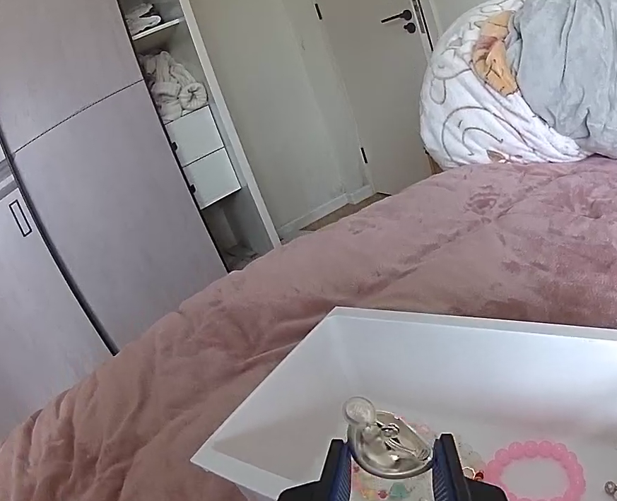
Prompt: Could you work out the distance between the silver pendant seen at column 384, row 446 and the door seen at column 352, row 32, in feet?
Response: About 7.8ft.

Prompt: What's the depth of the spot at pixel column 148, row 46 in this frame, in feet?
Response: About 5.7ft.

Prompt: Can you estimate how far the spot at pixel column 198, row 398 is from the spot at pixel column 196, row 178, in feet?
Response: About 4.7ft.

